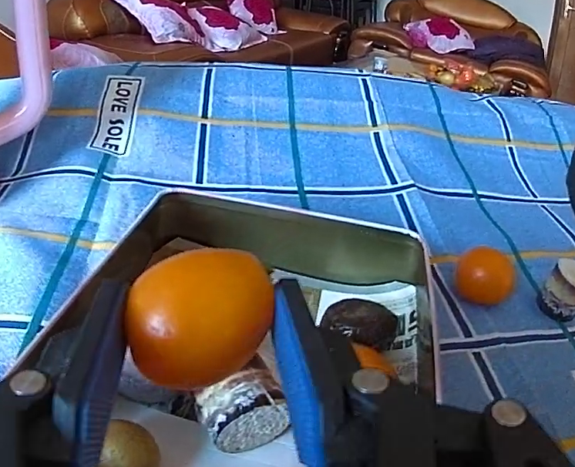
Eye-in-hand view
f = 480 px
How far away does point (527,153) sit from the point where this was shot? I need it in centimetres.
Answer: 44.6 centimetres or so.
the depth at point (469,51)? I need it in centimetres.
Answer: Around 308.3 centimetres.
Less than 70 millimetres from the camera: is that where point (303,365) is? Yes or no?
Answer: No.
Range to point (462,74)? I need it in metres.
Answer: Maybe 1.953 metres.
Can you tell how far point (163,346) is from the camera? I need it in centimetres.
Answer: Point (163,346) sits about 10.2 centimetres away.
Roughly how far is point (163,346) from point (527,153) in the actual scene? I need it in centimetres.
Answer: Estimated: 45.6 centimetres.
